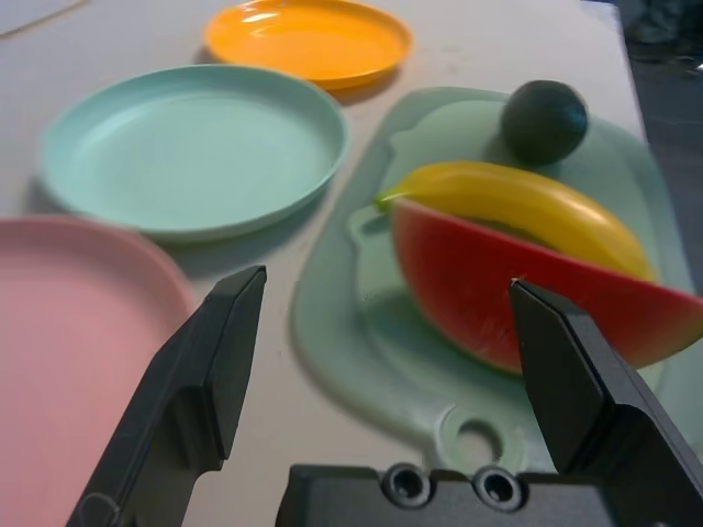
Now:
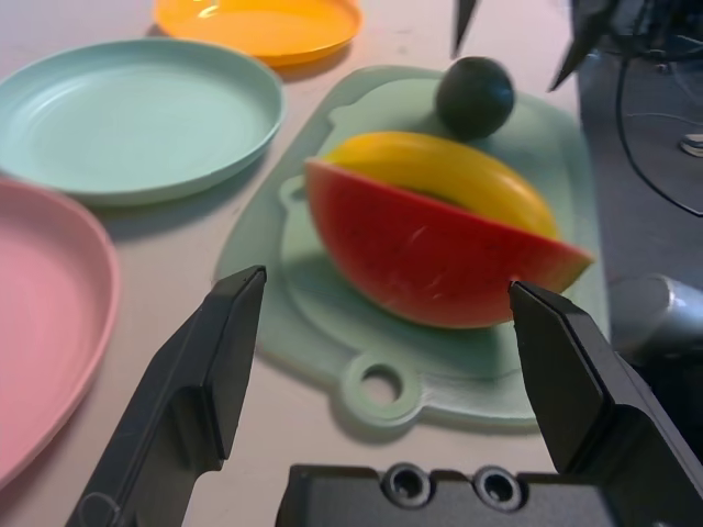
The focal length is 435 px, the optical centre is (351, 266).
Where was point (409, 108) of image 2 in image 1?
[469, 131]
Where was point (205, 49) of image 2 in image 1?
[261, 75]
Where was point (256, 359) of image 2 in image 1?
[342, 413]
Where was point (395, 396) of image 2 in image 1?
[496, 455]
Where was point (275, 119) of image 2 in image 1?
[339, 148]
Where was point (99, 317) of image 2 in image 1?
hidden
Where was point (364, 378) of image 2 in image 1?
[459, 433]
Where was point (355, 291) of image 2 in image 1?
[440, 336]
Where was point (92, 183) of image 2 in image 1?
[157, 218]
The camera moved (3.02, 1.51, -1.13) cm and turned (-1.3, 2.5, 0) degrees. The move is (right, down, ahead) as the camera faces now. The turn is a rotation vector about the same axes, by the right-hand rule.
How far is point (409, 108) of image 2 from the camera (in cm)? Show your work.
Same point in image 1: (469, 131)
Lens distortion: small
With the camera's turn undone = (469, 131) rotated by (1.3, -2.5, 0) degrees = (450, 122)
Shift in x = 450 − 409 = 41 px
Pixels from centre = 450 − 351 = 99 px
Depth = (focal length × move right − pixels from centre × move ahead) ÷ shift = (435 × 3.02 − 99 × (-1.13)) ÷ 41 = (1313.7 − (-111.87)) ÷ 41 = 1425.57 ÷ 41 = 34.8 cm
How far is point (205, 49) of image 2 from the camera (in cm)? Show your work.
Same point in image 1: (261, 75)
Lens distortion: small
With the camera's turn undone = (261, 75) rotated by (1.3, -2.5, 0) degrees = (240, 61)
Shift in x = 240 − 205 = 35 px
Pixels from centre = 240 − 351 = -111 px
Depth = (focal length × move right − pixels from centre × move ahead) ÷ shift = (435 × 3.02 − (-111) × (-1.13)) ÷ 35 = (1313.7 − 125.43) ÷ 35 = 1188.27 ÷ 35 = 34.0 cm
